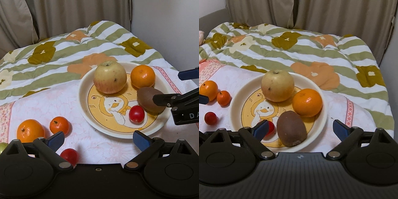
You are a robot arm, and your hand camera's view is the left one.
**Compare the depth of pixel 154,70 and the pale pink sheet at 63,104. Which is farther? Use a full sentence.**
For pixel 154,70 versus the pale pink sheet at 63,104, the deeper object is pixel 154,70.

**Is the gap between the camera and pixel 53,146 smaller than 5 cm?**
no

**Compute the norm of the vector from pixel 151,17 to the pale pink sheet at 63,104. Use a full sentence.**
The direct distance between pixel 151,17 and the pale pink sheet at 63,104 works out to 106.7 cm.

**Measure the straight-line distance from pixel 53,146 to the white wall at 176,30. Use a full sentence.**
The segment joining pixel 53,146 and the white wall at 176,30 has a length of 95.6 cm.

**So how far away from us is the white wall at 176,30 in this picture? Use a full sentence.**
The distance between the lens and the white wall at 176,30 is 57.7 cm.

